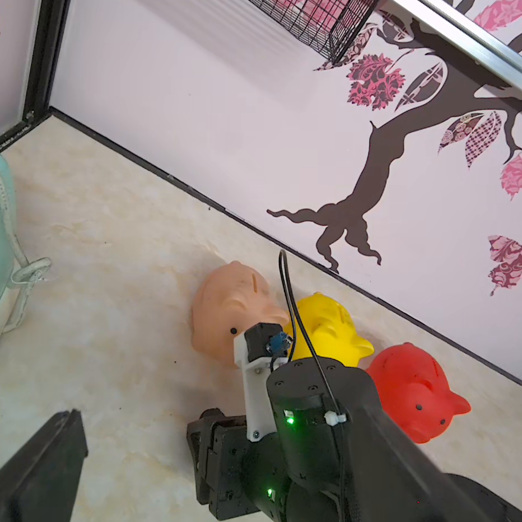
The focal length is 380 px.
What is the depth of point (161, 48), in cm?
60.5
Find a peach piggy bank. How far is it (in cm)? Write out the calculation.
Position in the image: (234, 302)
Endpoints: (192, 343), (268, 284)
Apparent size = √((268 - 192)² + (343 - 284)²) = 96 px
Real size ≈ 11.6 cm
Distance from the camera = focal length × real size / apparent size = 380 × 11.6 / 96 = 45.9 cm
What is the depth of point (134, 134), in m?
0.694
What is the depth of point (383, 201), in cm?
68.8
